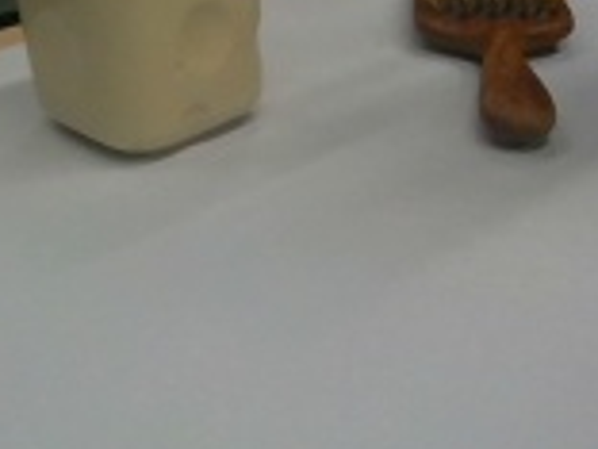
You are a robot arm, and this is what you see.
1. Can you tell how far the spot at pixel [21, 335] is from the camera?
Its depth is about 243 mm.
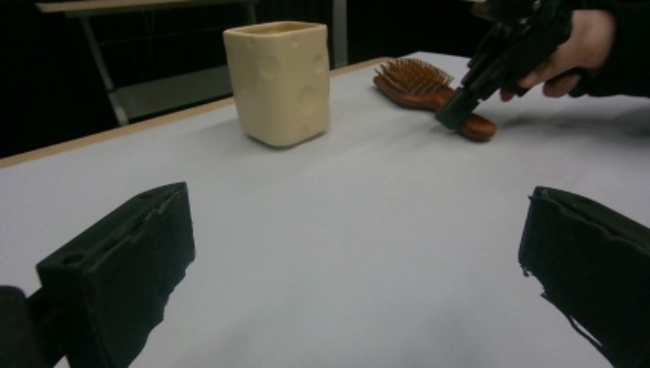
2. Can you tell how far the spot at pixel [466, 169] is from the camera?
Its depth is about 295 mm.
